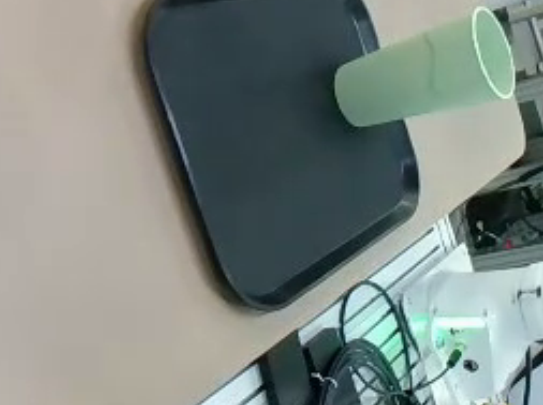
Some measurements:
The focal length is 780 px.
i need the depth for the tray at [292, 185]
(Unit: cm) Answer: Approximately 66.8 centimeters.
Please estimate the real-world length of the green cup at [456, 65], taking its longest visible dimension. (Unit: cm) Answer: Approximately 17.2 centimeters.
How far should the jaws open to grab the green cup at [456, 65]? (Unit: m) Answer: Approximately 0.067 meters.
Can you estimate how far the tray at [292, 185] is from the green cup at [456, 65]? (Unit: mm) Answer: Approximately 179 millimeters.
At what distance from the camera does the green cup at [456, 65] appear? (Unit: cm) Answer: Approximately 67.6 centimeters.
